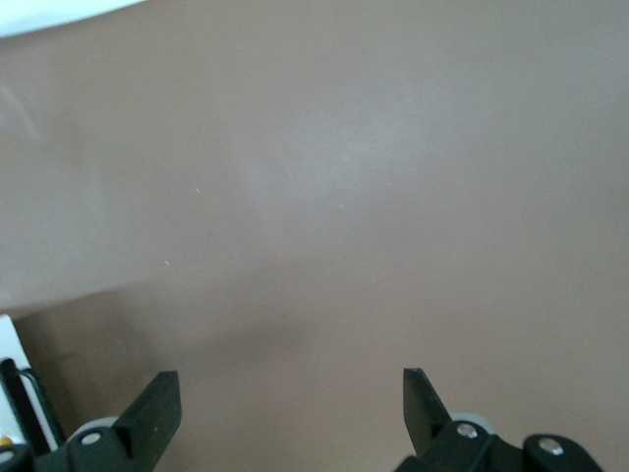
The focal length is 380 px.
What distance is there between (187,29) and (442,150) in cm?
46.7

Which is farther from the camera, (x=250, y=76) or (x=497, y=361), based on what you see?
(x=497, y=361)

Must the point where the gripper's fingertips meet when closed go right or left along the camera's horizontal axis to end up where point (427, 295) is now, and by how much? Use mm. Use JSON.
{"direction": "right", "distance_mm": 204}

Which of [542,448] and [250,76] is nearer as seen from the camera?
[542,448]

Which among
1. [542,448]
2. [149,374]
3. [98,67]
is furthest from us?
[149,374]

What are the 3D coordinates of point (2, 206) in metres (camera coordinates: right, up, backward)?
(-0.530, 0.052, -0.635)

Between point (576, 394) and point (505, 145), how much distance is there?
47.5cm

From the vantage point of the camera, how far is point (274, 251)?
2.144 feet

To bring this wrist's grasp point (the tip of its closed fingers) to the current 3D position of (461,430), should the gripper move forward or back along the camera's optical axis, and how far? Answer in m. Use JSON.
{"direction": "back", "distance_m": 0.059}

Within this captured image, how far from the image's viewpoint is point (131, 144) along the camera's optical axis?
24.83 inches

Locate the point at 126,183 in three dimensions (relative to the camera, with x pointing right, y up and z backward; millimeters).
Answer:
(-321, 91, -637)

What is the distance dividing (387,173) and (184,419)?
0.564 m

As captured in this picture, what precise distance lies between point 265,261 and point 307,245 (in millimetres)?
76

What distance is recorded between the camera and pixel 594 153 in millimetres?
650

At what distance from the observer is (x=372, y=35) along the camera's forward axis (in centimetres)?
62.3

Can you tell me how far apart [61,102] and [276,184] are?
0.378 meters

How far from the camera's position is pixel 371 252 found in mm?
657

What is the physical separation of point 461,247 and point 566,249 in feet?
0.621

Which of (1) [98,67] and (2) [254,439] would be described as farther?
(2) [254,439]

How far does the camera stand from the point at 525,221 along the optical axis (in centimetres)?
65.9

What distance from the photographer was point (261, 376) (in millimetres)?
674

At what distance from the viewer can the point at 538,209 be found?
657mm

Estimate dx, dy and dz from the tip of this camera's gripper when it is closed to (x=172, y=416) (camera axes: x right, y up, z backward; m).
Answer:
(-0.043, -0.007, 0.023)

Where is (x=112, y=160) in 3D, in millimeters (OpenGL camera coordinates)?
(-342, 129, -633)

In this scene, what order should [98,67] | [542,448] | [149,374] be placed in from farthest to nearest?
[149,374] > [98,67] > [542,448]

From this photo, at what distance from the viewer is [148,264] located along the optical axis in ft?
2.134

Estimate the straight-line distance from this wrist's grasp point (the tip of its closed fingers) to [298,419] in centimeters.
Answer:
58.5
